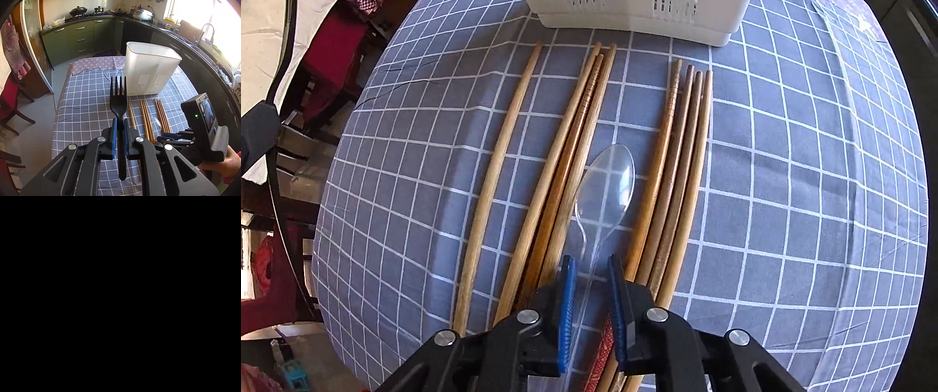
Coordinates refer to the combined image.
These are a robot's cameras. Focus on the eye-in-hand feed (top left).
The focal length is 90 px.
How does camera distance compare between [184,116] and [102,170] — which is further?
[184,116]

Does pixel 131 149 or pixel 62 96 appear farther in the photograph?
pixel 62 96

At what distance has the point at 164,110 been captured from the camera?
279mm

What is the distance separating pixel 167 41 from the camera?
72.1 cm

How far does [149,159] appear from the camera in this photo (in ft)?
0.180

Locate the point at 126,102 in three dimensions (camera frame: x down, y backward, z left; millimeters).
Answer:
(6, -132, -9)

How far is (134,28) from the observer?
102.0 centimetres

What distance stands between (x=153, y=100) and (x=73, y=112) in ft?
0.862

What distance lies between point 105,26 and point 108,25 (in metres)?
0.053

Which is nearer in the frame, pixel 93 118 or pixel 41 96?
pixel 93 118

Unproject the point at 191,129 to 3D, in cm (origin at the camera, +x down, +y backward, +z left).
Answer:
(7.6, -16.7, -17.4)

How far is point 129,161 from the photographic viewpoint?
0.624 ft

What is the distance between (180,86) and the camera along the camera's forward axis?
0.363 m

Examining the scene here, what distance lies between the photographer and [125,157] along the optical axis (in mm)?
87

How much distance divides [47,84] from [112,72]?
1.107 metres

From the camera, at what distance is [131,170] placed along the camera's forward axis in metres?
0.177

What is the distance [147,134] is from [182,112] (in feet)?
0.558
